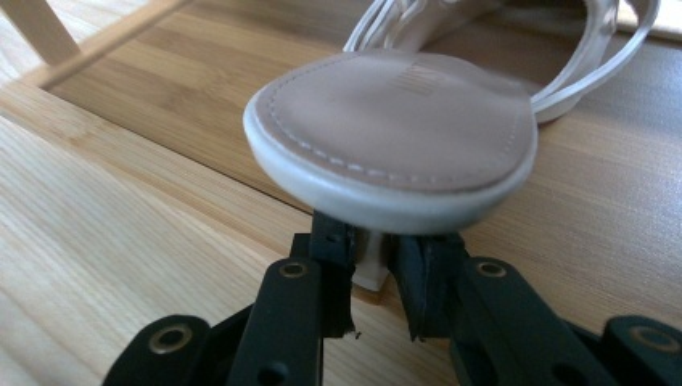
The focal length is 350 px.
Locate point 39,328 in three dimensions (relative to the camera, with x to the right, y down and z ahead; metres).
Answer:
(-0.107, 0.048, 0.123)

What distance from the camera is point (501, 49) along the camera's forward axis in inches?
7.72

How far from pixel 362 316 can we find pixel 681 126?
163mm

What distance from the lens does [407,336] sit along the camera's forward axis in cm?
11.4

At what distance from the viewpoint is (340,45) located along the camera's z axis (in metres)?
0.209

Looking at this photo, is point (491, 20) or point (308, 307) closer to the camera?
point (308, 307)

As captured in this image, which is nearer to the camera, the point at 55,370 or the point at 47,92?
the point at 55,370

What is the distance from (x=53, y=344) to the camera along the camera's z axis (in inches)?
4.71

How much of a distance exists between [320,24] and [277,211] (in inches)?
5.78

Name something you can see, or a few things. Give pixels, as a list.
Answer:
- pale cream slingback sandal (394,137)

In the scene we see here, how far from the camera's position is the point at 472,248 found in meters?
0.125

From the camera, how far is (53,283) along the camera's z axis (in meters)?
0.133

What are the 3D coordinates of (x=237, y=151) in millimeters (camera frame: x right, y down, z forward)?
(-48, -19, 162)

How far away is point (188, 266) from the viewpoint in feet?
0.441

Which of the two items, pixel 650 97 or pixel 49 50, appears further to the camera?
pixel 49 50

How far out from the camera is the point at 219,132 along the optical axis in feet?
0.561

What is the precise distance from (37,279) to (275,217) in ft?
0.317

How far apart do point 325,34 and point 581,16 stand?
0.152 m
